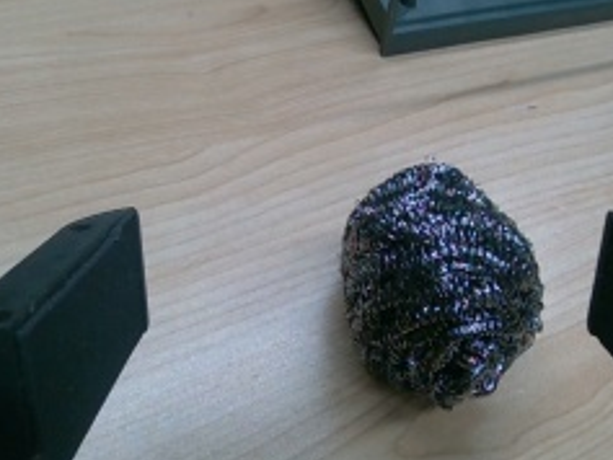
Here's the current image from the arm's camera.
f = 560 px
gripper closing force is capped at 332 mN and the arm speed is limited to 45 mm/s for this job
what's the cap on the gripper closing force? the gripper closing force is capped at 332 mN.
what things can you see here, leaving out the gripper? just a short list metal scourer, dark flat-edged object, tabletop
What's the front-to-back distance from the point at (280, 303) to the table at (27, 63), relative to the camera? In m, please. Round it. My estimate is 0.06 m.
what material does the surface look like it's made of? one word wood
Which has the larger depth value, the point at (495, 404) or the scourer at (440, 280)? It's the point at (495, 404).
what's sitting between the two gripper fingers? a shiny metal scourer
